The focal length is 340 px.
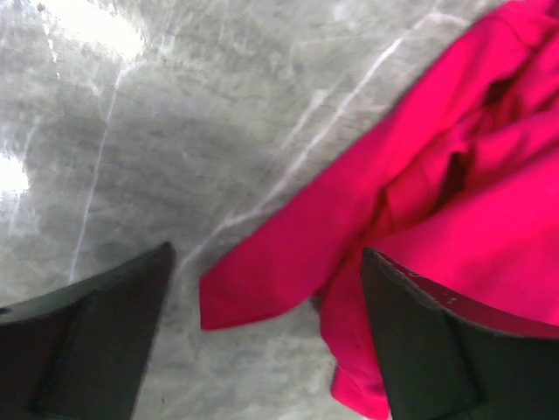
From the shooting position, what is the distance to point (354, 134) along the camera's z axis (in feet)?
0.571

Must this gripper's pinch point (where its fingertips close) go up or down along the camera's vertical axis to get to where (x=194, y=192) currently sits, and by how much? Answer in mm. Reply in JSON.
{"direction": "up", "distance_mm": 26}

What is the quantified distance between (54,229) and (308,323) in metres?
0.140

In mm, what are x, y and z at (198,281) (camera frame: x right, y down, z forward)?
(-38, 33, 164)

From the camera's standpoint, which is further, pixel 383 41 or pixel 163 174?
pixel 383 41

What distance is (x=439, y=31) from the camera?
0.176 metres

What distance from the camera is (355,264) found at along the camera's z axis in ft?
0.559

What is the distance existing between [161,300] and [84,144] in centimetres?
6.7

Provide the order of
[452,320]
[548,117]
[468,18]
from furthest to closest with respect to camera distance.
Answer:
[468,18], [548,117], [452,320]

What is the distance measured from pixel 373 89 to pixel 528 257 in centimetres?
10.2

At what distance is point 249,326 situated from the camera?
18.5 cm

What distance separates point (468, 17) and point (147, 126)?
17.6 cm

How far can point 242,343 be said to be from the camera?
18.6 centimetres

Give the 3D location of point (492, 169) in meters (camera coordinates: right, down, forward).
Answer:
(0.097, -0.019, 0.153)

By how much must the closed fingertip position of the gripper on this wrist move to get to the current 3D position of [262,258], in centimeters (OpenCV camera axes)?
(-0.2, 0.4, 1.2)

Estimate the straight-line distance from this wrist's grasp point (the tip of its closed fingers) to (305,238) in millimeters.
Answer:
24

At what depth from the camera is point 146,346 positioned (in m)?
0.123

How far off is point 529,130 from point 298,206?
108 millimetres

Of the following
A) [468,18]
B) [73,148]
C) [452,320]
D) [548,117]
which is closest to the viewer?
[452,320]

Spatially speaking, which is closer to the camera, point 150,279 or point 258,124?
point 150,279

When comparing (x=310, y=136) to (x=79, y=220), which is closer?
(x=79, y=220)

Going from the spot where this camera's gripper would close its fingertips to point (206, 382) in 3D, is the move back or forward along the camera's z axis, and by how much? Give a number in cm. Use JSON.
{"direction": "forward", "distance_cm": 3.6}

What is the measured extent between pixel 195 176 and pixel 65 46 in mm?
64

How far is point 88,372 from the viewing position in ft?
0.283

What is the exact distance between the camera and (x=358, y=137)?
0.577 ft

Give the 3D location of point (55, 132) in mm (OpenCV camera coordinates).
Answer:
(-80, -28, 121)

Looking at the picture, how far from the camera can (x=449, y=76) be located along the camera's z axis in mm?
172
